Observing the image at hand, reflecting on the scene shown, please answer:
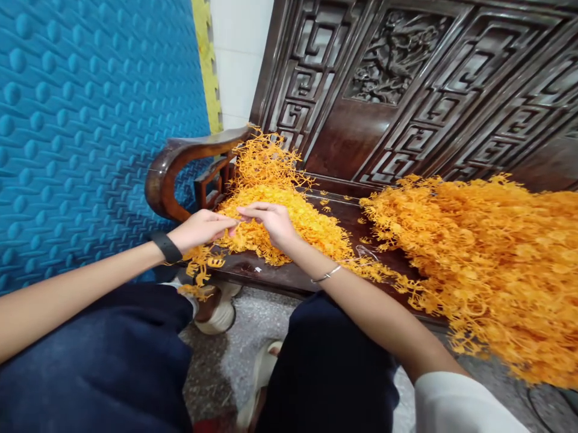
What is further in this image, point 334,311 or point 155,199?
point 334,311

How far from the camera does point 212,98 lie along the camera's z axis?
20.99 inches

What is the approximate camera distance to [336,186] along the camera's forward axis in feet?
2.450

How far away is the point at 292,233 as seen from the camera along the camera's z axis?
270 millimetres

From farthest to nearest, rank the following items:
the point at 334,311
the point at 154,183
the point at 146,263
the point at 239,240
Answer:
the point at 239,240 → the point at 334,311 → the point at 154,183 → the point at 146,263

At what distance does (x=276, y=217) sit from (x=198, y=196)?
0.657 feet

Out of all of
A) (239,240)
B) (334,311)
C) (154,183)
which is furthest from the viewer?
(239,240)

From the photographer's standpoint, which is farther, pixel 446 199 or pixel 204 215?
pixel 446 199

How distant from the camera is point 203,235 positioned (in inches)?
8.67

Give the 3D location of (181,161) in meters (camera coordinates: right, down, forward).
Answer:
(-0.151, -0.102, 0.243)

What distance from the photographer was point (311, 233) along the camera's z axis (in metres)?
0.444

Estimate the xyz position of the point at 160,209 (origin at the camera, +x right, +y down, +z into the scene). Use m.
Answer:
(-0.178, -0.013, 0.237)

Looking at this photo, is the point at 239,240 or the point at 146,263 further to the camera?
the point at 239,240

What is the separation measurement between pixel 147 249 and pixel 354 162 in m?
0.681

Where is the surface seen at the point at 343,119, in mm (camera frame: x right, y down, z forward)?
(148, -364, 574)

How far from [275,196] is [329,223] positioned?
159mm

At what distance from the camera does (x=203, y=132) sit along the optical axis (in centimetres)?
49.9

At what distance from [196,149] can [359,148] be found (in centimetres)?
52.5

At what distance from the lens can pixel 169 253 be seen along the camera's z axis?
190 millimetres

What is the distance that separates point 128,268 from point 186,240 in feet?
0.212

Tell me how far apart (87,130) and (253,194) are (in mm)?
313

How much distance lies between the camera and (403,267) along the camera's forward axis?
0.517 m

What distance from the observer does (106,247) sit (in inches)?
11.66
